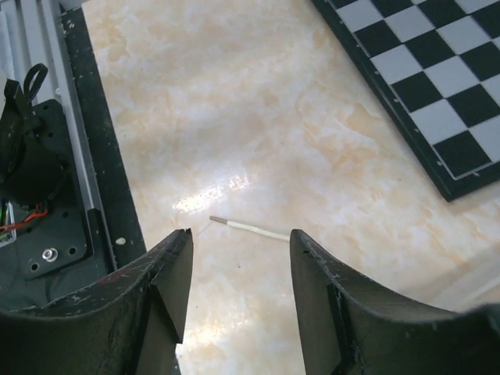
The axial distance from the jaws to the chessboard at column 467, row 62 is 0.213 meters.
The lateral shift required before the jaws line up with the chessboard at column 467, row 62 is 0.211 meters to the right.
